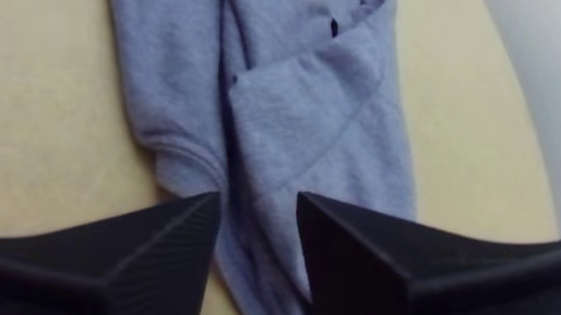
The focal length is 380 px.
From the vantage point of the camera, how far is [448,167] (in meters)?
0.265

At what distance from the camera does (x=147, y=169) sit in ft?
0.454

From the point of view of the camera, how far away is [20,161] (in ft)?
0.358

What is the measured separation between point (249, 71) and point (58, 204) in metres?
0.092

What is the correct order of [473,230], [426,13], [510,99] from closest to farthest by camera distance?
[473,230] → [426,13] → [510,99]

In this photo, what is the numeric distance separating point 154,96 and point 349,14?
147 millimetres

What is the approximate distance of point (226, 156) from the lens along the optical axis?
0.139 m

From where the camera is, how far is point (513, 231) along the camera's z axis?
0.311m

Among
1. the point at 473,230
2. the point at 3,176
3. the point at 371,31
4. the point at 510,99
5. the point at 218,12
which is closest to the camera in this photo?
the point at 3,176

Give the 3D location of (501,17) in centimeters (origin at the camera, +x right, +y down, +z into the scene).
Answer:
(43.6, -25.4, 60.1)

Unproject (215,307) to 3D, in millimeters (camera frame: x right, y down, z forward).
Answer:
(-24, 59, 137)

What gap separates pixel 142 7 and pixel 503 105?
414 mm

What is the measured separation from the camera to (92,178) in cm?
12.5

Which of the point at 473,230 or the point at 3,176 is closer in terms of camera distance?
the point at 3,176

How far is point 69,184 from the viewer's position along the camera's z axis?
119mm

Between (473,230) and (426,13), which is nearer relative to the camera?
(473,230)

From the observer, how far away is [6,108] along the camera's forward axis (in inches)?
4.32

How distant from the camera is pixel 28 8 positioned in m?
0.123

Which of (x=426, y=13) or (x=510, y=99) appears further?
(x=510, y=99)

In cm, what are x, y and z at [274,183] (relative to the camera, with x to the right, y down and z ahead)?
(-0.2, 0.9, 13.4)

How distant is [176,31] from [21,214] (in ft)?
0.319

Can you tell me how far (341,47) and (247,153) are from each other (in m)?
0.082

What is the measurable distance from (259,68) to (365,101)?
59 mm
